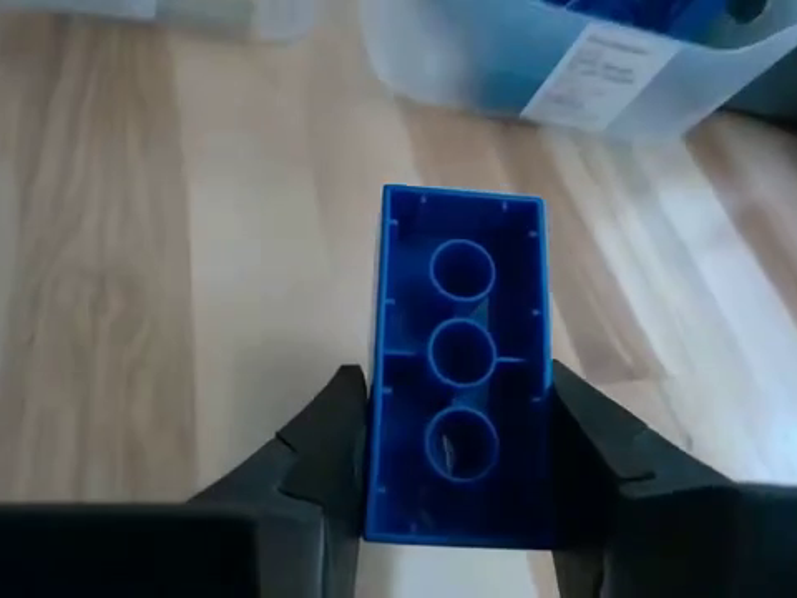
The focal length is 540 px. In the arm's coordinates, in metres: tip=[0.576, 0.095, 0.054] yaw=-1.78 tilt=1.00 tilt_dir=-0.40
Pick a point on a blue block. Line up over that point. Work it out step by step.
Blue block: at (459, 391)
Spot straight below the gripper: (428, 392)
Error right in the image ≈ 0.000 m
Error up in the image ≈ -0.006 m
Image right, in the arm's axes = (cos(yaw), sin(yaw)) = (cos(-1.78), sin(-1.78)) = (-0.208, -0.978)
Image up, in the arm's axes = (-sin(yaw), cos(yaw)) = (0.978, -0.208)
Move = error right · image right + error up · image up = 0.000 · (-0.208, -0.978) + (-0.006) · (0.978, -0.208) = (-0.006, 0.001) m
New position = tip + move = (0.576, 0.095) + (-0.006, 0.001) = (0.570, 0.096) m
Length of the move = √((-0.006)² + 0.001²) = 0.006 m
Lined up to begin with (within 0.02 m)? 0.006 < 0.02, so yes
